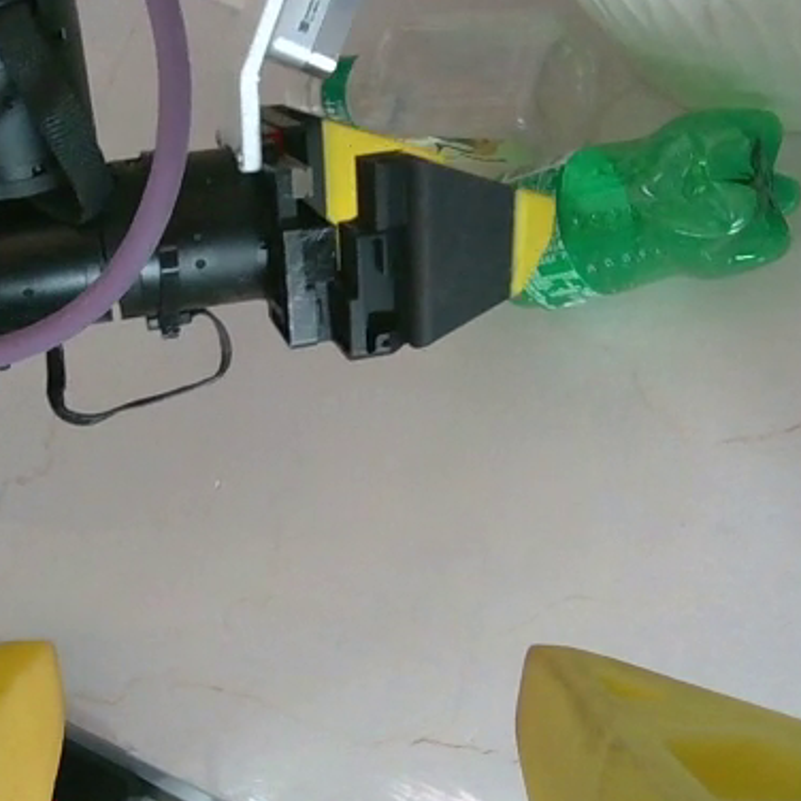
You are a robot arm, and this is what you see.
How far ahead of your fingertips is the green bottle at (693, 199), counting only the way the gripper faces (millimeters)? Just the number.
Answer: 222
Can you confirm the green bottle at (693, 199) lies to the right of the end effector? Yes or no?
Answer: yes
